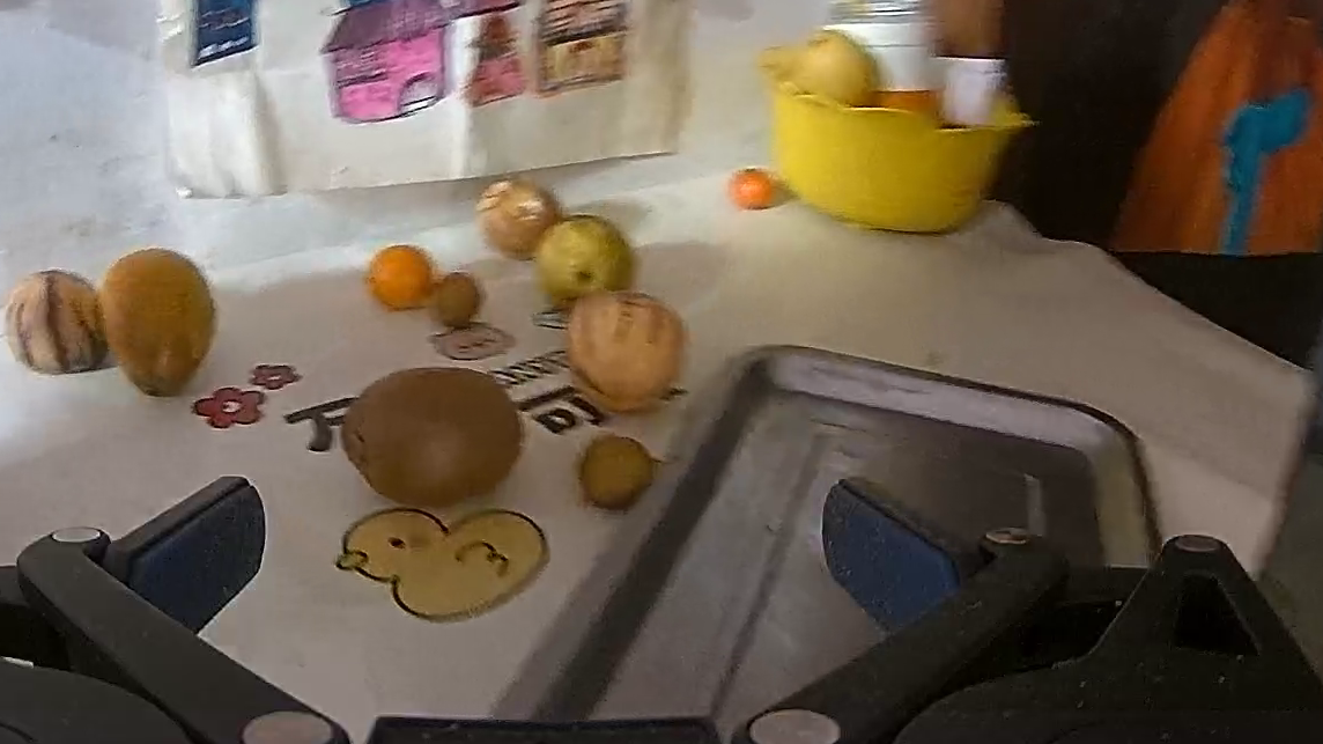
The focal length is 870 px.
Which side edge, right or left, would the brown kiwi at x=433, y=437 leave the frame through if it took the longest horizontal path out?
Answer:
Right.
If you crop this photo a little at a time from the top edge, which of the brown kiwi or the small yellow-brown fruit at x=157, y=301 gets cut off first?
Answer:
The small yellow-brown fruit.
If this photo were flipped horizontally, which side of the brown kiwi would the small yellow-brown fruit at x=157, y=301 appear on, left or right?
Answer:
Right.
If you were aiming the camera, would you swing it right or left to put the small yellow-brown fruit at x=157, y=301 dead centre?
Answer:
Left.
